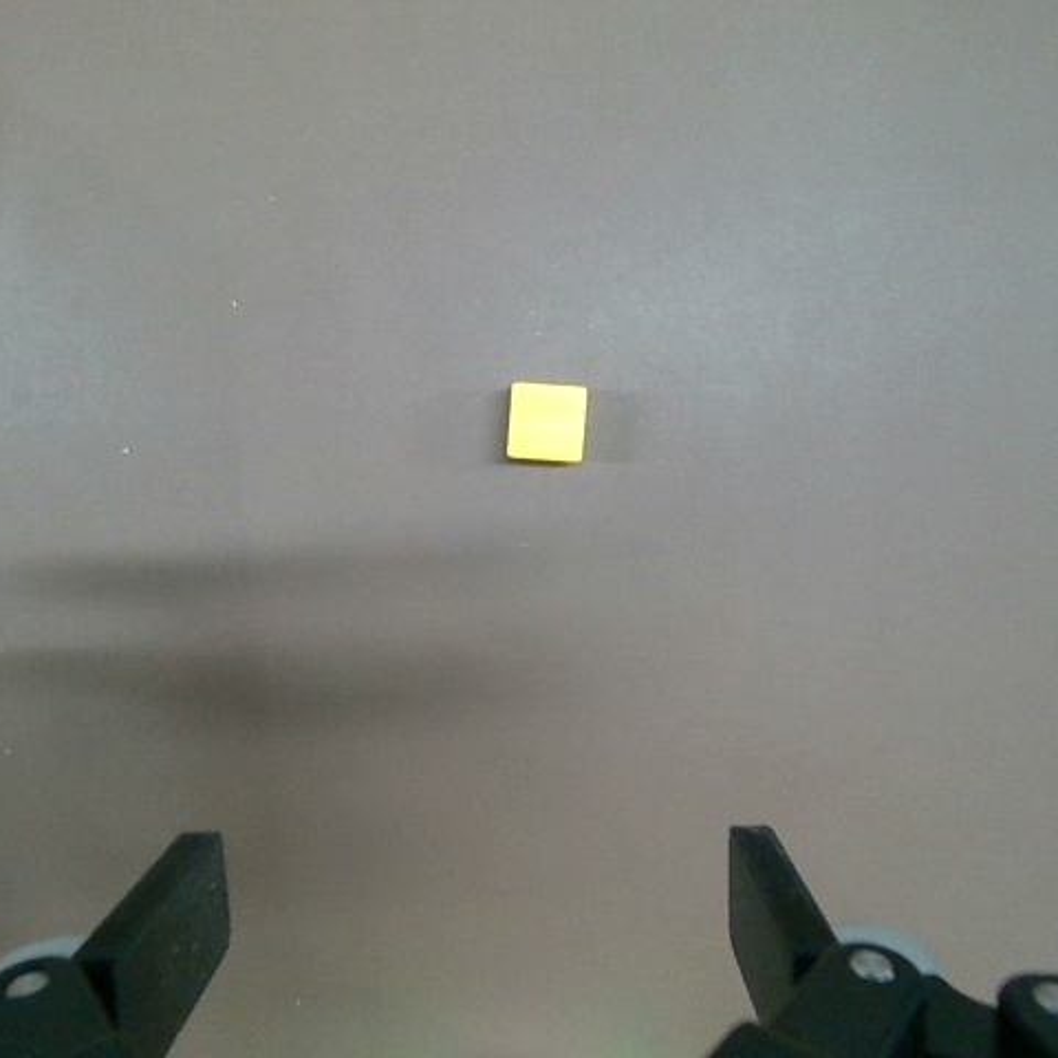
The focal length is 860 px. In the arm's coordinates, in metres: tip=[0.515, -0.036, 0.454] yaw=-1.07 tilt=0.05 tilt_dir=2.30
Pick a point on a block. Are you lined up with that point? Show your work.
Block: pixel (549, 422)
Going straight down, the gripper lands at: (542, 534)
Offset right in the image ≈ 0.007 m
Offset up in the image ≈ 0.080 m
Image right, in the arm's axes = (cos(yaw), sin(yaw)) = (cos(-1.07), sin(-1.07)) = (0.480, -0.877)
Image up, in the arm's axes = (-sin(yaw), cos(yaw)) = (0.877, 0.480)
Move = offset right × image right + offset up × image up = 0.007 × (0.480, -0.877) + 0.080 × (0.877, 0.480) = (0.074, 0.032) m
New position = tip + move = (0.515, -0.036) + (0.074, 0.032) = (0.589, -0.004) m
Length of the move = √(0.074² + 0.032²) = 0.081 m
Lined up (within 0.02 m)? 0.081 ≥ 0.02, so no
